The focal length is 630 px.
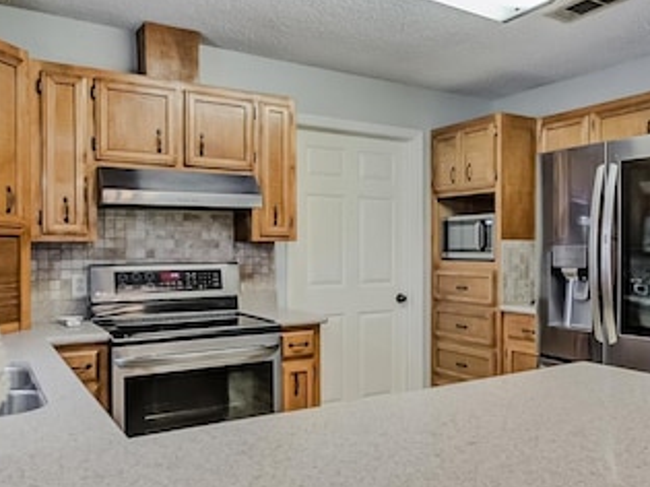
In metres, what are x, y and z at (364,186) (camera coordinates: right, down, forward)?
(0.29, -0.39, 4.35)

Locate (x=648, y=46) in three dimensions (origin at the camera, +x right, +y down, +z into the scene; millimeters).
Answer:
(1866, -1132, 3433)

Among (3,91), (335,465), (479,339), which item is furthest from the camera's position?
(479,339)

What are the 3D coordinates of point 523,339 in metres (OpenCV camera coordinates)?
(1.23, 0.59, 3.75)

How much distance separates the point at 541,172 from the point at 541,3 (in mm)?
1134

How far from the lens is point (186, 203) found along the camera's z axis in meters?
3.33

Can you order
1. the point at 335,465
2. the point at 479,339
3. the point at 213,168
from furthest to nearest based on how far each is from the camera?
the point at 479,339, the point at 213,168, the point at 335,465

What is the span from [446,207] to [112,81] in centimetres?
240

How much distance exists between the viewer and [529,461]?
1020mm

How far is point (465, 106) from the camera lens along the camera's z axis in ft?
15.7

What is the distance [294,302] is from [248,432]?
2800 millimetres

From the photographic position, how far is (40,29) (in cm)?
333

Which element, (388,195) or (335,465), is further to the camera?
(388,195)

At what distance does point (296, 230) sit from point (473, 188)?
127cm

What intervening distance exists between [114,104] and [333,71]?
1488mm

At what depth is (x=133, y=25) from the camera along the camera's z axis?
3.46 metres

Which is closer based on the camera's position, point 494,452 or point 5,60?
point 494,452

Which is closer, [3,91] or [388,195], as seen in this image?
[3,91]

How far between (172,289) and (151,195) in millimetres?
609

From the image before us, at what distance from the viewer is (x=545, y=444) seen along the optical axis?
3.62 ft

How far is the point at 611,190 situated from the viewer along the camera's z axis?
3048mm

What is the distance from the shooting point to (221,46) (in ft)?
12.3

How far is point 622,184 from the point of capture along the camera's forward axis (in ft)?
9.90
